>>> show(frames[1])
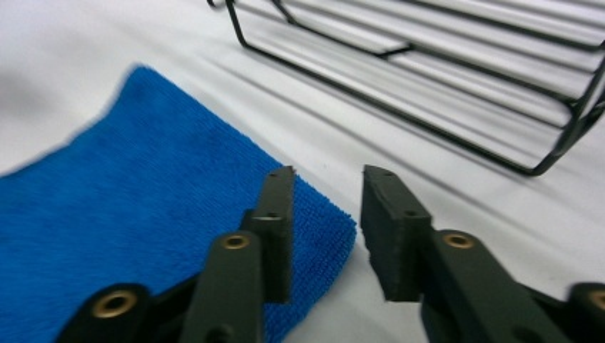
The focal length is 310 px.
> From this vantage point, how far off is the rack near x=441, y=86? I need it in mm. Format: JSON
{"value_mm": 181}
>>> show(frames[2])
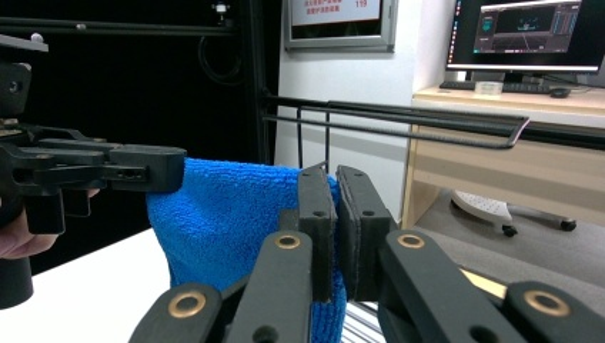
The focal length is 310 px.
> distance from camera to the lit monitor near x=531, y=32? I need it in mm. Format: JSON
{"value_mm": 1371}
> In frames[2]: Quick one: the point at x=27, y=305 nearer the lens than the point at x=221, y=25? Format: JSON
{"value": true}
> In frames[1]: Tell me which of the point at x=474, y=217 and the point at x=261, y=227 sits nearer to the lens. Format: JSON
{"value": "point at x=261, y=227"}
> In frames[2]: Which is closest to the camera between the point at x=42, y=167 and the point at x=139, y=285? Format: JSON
{"value": "point at x=42, y=167"}
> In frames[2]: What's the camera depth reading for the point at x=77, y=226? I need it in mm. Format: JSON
{"value_mm": 1327}
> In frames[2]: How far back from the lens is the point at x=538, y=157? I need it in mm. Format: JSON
{"value_mm": 1175}
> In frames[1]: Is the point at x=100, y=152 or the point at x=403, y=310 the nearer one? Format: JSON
{"value": "point at x=403, y=310"}
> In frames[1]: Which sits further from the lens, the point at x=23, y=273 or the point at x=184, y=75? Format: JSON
{"value": "point at x=184, y=75"}
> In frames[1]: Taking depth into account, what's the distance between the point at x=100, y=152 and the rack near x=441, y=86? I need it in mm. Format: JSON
{"value_mm": 196}
